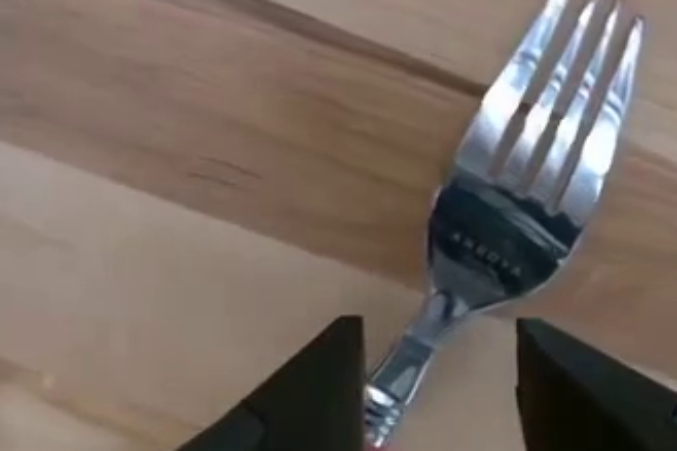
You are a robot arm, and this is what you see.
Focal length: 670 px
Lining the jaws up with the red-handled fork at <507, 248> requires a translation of 0.014 m to the right and 0.005 m up.
